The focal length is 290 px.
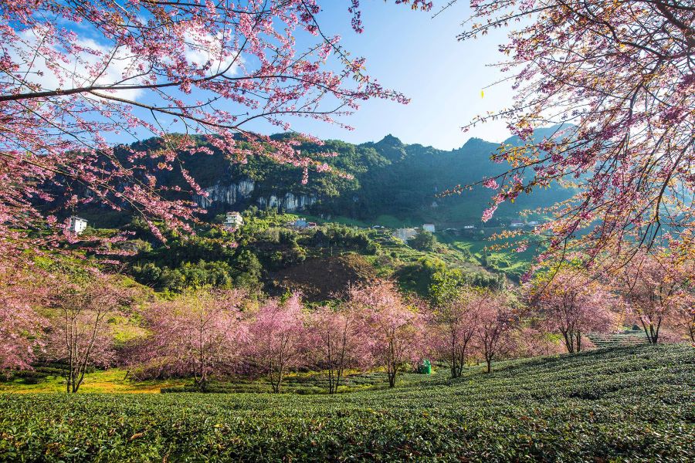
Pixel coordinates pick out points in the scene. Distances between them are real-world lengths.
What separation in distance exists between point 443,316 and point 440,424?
1795cm

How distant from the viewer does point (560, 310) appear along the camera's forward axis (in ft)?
76.6

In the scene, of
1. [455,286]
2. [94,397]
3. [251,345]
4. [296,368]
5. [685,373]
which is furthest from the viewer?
[455,286]

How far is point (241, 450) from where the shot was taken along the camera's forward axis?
4477 millimetres

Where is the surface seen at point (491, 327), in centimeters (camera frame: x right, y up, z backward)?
(1032, -689, -2098)

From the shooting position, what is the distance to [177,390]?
754 inches

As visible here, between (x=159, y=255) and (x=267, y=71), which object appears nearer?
(x=267, y=71)

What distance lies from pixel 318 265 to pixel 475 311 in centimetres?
4644

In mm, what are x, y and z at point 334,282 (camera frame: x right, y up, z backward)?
(-2531, -10047, -58156)

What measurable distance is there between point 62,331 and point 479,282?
56.7m

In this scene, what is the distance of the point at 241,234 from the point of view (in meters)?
75.4

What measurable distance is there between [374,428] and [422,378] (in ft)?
61.9

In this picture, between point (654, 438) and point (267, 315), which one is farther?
point (267, 315)

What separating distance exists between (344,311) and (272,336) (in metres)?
5.30

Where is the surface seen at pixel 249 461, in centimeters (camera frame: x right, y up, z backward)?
(-144, -339, -432)

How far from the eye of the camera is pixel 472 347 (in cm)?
2489

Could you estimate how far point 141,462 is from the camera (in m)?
4.07

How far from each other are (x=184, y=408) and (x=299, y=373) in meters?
20.2

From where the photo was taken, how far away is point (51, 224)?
621cm

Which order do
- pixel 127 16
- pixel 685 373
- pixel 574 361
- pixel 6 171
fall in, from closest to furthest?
pixel 127 16
pixel 6 171
pixel 685 373
pixel 574 361

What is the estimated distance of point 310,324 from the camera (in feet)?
77.9

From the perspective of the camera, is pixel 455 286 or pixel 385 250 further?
pixel 385 250

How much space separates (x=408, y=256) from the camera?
7288 cm
